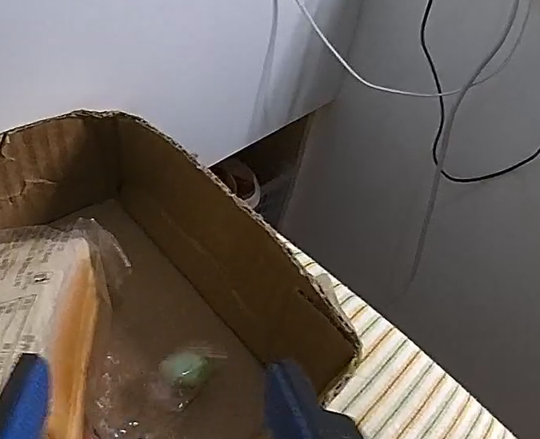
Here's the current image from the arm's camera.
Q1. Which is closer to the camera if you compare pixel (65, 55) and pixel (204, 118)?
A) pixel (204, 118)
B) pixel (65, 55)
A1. B

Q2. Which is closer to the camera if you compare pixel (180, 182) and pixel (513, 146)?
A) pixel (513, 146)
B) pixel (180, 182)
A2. B

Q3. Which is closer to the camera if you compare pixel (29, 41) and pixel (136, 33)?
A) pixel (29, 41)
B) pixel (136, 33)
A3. A

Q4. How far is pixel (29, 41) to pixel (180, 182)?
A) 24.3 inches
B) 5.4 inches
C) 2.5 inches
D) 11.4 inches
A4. B

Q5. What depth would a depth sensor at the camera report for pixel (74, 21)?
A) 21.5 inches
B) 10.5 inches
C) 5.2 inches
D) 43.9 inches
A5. B

